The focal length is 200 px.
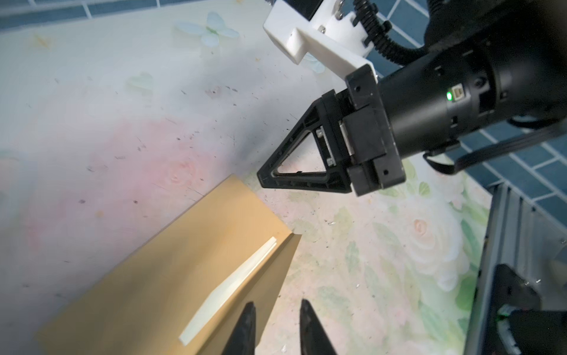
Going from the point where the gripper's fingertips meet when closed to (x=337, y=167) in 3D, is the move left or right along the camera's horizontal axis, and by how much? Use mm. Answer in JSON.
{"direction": "right", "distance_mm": 45}

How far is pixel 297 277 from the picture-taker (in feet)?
0.778

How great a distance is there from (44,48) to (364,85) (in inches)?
17.01

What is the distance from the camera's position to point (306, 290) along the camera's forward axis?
234 mm

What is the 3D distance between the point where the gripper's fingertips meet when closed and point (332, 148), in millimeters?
102

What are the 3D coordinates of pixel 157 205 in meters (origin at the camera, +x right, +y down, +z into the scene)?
(-0.137, 0.012, 0.230)

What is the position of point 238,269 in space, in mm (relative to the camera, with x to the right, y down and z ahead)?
(-42, 79, 222)

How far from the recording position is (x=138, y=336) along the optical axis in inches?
7.02

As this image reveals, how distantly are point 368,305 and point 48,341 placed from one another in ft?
1.034

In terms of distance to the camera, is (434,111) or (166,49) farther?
(166,49)

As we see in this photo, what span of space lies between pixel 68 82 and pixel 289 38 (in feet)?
1.036

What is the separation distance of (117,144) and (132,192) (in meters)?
0.067

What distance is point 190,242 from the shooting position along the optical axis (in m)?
0.221

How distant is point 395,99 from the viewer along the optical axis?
0.125m

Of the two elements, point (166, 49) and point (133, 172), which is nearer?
point (133, 172)

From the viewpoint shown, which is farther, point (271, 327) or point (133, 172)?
point (133, 172)

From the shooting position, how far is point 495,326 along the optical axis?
0.271 meters

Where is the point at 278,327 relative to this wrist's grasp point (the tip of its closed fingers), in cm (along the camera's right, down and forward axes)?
(0.4, 8.0, 11.7)

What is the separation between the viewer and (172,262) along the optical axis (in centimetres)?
20.9

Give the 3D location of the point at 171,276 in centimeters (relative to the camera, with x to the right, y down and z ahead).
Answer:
(-10.7, 7.8, 20.3)

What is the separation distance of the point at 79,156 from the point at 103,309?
16.5 cm

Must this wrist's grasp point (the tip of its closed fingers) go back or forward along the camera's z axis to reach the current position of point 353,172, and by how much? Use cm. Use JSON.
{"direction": "forward", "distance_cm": 3.2}

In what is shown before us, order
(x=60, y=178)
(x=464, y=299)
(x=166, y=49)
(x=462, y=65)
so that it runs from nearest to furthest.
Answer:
(x=462, y=65) < (x=60, y=178) < (x=464, y=299) < (x=166, y=49)

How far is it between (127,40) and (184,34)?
0.094 metres

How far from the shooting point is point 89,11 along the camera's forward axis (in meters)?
0.341

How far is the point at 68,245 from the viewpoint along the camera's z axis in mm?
193

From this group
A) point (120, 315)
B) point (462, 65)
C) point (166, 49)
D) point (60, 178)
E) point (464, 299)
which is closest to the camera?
point (462, 65)
